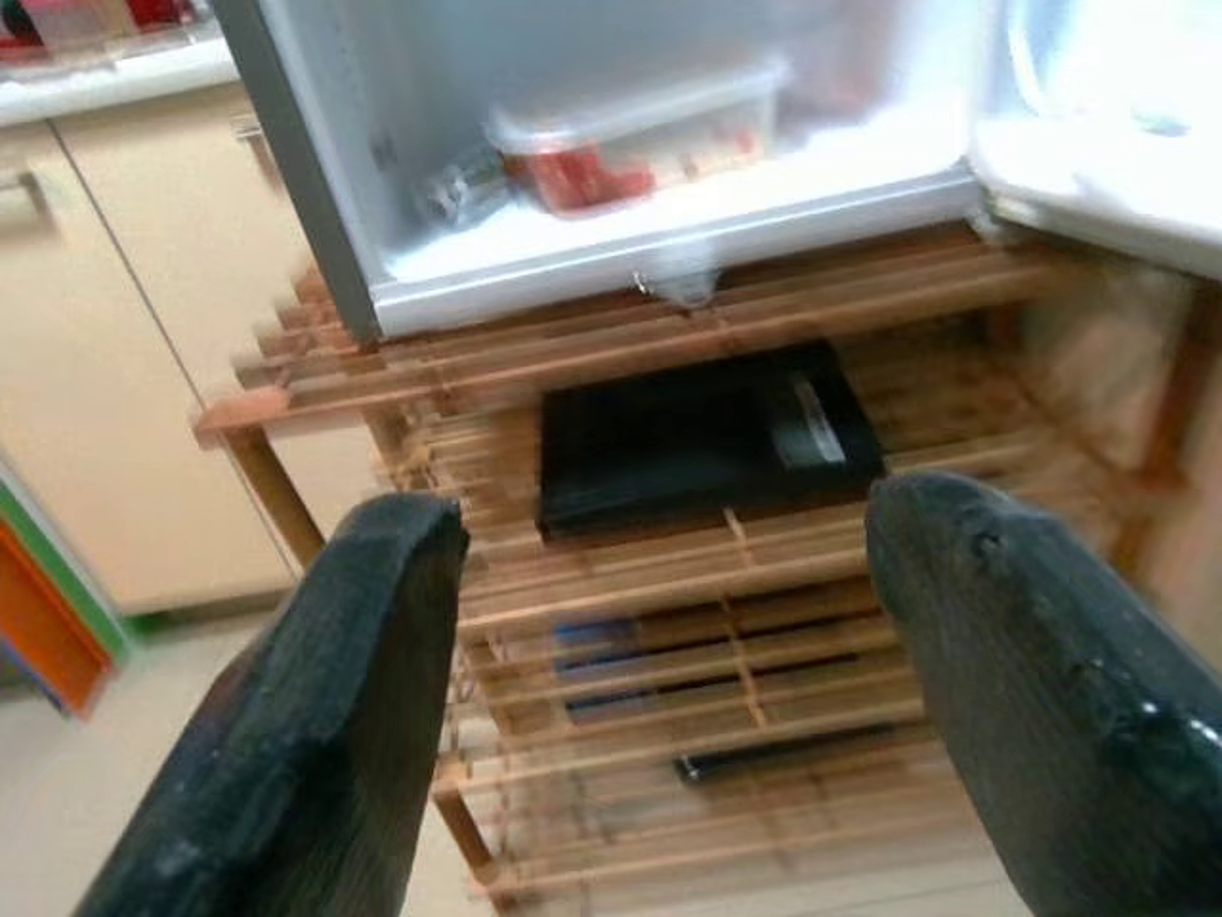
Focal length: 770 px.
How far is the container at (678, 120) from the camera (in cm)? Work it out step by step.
Actual size ≈ 17.5 cm
Endpoints: (507, 164), (775, 96)
Size in pixels = √((775 - 507)² + (164 - 96)²) = 276 px
Depth = focal length × actual size / size in pixels = 770 × 17.5 / 276 = 48.8 cm
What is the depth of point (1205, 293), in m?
0.43
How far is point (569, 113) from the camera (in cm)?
47.4
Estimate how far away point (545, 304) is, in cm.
47.8
